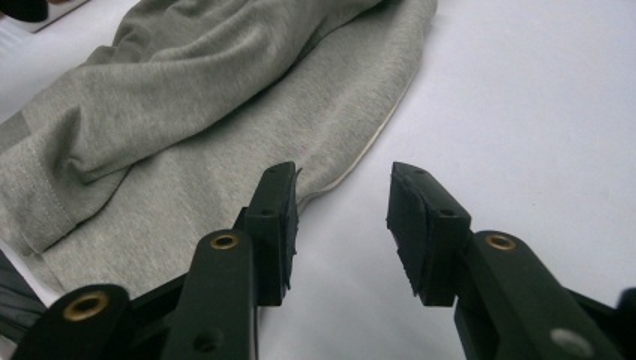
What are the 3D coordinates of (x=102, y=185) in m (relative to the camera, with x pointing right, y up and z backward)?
(-0.122, -0.003, -0.184)

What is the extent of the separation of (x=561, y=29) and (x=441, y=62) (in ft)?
0.26

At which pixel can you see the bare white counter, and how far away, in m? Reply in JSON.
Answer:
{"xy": [524, 113], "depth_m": 0.176}

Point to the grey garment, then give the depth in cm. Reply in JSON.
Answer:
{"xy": [188, 135], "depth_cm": 19.1}

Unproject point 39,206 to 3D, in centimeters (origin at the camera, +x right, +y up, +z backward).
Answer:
(-14.1, -1.4, -16.4)

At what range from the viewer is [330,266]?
0.477 feet

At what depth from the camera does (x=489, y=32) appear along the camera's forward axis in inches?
8.54

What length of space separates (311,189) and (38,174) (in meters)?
0.14

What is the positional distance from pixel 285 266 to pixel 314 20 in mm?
184

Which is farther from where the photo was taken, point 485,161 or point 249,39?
point 249,39

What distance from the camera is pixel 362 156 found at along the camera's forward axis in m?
0.18

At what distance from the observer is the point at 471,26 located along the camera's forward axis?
22.3cm

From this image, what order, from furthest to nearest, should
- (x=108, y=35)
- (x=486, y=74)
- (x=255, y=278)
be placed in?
(x=108, y=35) → (x=486, y=74) → (x=255, y=278)

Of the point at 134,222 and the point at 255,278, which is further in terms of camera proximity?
the point at 134,222

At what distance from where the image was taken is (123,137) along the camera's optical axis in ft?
0.59

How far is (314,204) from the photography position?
164 millimetres

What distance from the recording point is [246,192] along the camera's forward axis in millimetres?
173

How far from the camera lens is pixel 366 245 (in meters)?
0.15

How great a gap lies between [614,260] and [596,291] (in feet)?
0.05
